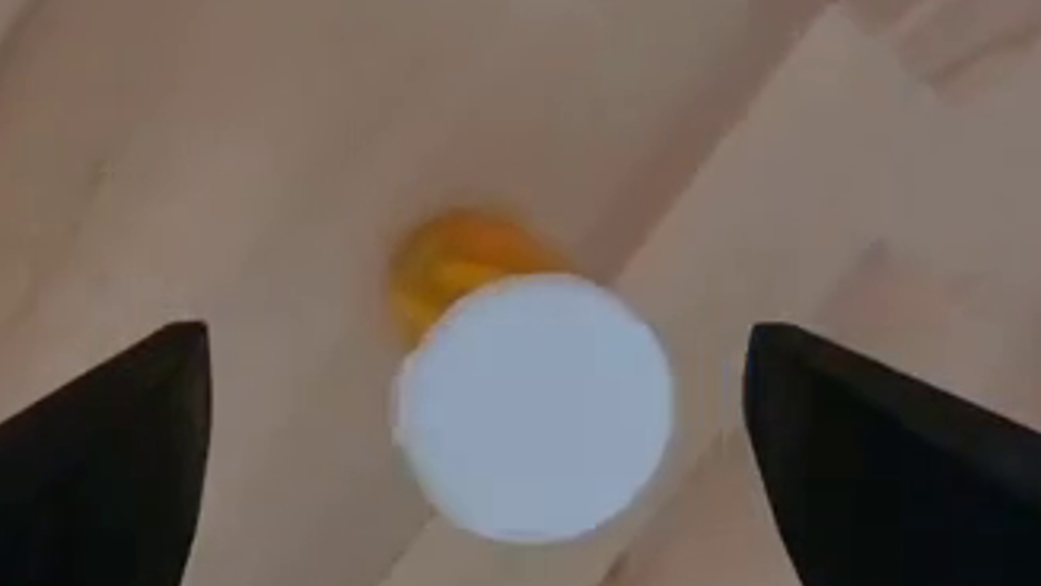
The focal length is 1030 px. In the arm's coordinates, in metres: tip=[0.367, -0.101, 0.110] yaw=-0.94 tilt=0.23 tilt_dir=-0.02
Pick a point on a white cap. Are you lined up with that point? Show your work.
White cap: at (536, 377)
Spot straight below the gripper: (372, 193)
Offset right in the image ~ 0.020 m
Offset up in the image ~ -0.021 m
Image right, in the arm's axes = (cos(yaw), sin(yaw)) = (cos(-0.94), sin(-0.94)) = (0.590, -0.808)
Image up, in the arm's axes = (-sin(yaw), cos(yaw)) = (0.808, 0.590)
Move = offset right * image right + offset up * image up = 0.020 * (0.590, -0.808) + (-0.021) * (0.808, 0.590) = (-0.005, -0.029) m
New position = tip + move = (0.367, -0.101) + (-0.005, -0.029) = (0.362, -0.130) m
Length of the move = sqrt((-0.005)**2 + (-0.029)**2) = 0.029 m
Lined up (within 0.02 m)? 0.029 >= 0.02, so no
